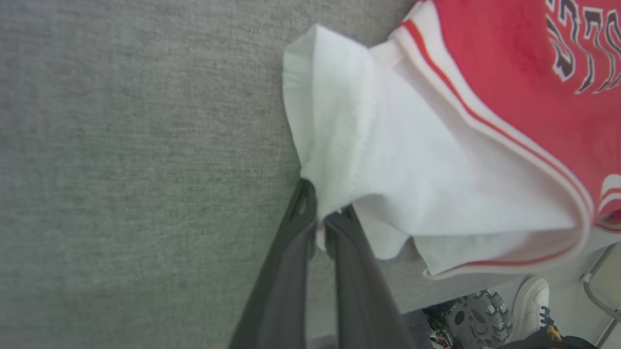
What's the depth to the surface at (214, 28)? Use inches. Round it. Roughly 3 inches.
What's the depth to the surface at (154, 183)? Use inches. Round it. Roughly 3 inches.
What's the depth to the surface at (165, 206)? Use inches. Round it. Roughly 3 inches.
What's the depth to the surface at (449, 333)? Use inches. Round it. Roughly 18 inches.
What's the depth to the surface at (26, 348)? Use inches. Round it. Roughly 3 inches.
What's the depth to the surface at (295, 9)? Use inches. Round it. Roughly 3 inches.
